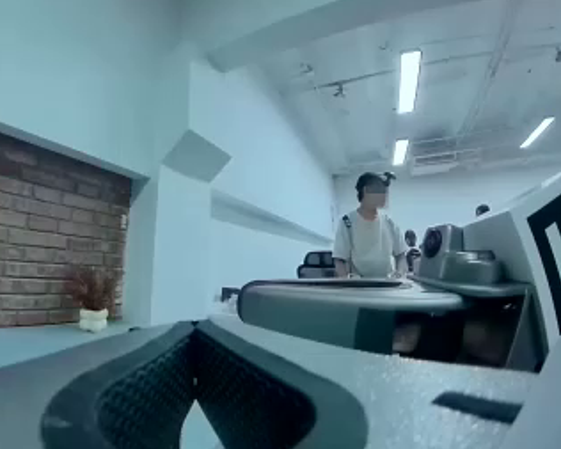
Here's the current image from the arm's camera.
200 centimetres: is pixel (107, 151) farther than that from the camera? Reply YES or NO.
NO
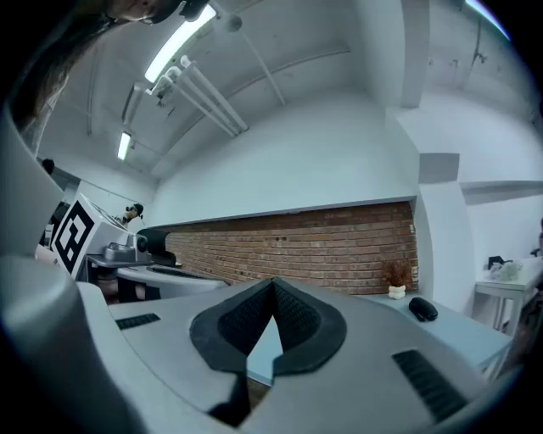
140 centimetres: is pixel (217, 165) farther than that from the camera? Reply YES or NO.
YES
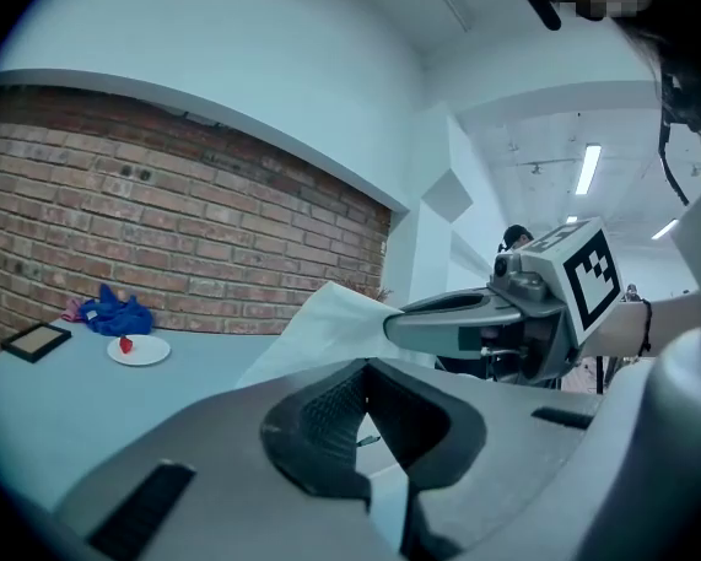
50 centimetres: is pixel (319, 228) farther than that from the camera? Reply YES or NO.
YES
